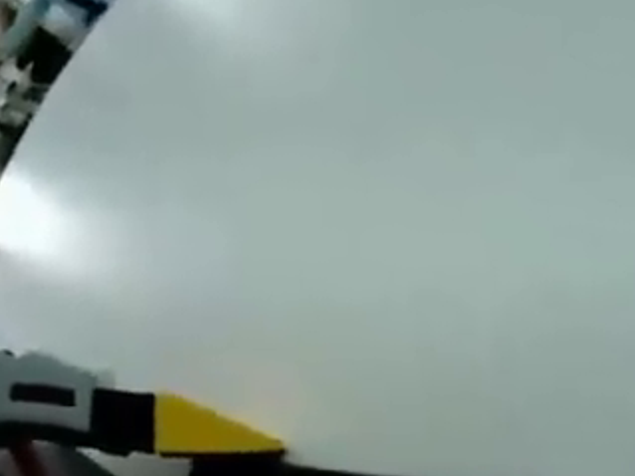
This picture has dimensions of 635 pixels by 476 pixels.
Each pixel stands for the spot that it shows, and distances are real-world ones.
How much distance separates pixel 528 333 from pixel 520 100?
0.334 feet

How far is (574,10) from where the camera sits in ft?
0.552

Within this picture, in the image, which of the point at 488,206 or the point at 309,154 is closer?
the point at 488,206

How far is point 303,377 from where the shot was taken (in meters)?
0.155

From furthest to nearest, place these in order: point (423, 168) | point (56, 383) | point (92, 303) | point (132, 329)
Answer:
1. point (92, 303)
2. point (132, 329)
3. point (423, 168)
4. point (56, 383)

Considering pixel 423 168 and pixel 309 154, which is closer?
pixel 423 168

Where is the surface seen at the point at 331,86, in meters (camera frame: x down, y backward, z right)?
(-0.085, -0.225, 0.007)

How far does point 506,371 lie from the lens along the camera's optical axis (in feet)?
0.392

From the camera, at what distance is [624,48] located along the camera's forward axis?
0.145 meters

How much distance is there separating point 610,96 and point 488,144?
0.202 ft

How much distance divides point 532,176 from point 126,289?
0.758 feet

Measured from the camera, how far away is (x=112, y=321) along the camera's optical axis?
0.240m

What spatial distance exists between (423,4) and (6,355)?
272 mm

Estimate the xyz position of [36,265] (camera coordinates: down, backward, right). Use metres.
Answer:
(0.015, -0.359, -0.283)

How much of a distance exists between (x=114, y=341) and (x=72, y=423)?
0.416ft

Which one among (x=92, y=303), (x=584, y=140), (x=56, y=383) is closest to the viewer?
(x=56, y=383)

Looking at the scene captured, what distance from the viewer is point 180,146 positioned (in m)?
0.283

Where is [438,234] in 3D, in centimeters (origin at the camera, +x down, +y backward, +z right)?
(-0.2, -15.4, 4.5)

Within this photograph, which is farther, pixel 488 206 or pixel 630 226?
pixel 488 206

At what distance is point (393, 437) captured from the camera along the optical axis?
12.8cm

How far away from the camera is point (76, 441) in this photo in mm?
113

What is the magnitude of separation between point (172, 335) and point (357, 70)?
0.173 meters

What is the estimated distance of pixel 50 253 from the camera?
0.346m
